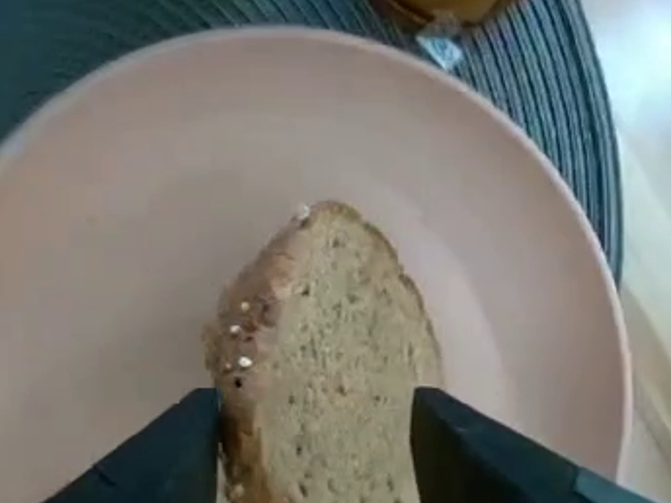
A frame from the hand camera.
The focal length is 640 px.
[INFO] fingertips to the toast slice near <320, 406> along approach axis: 0.3 inches
